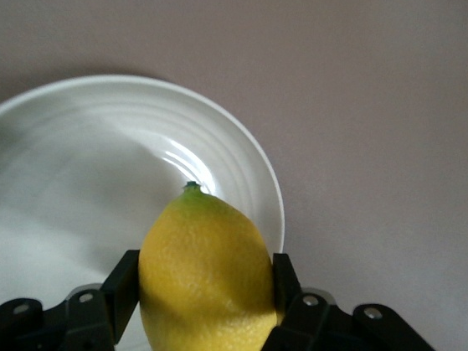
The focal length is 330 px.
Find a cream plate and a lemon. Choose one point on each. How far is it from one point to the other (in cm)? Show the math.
Cream plate: pixel (69, 168), depth ≈ 17.3 cm
Lemon: pixel (205, 265), depth ≈ 12.2 cm
Offset in the image plane ≈ 8.3 cm
Depth offset = 17.3 − 12.2 = 5.1 cm
Straight-line distance = √(offset in the image plane² + depth offset²) = √(8.3² + 5.1²) = 9.7 cm
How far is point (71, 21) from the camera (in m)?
0.165
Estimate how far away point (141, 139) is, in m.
0.183
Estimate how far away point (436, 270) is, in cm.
32.2
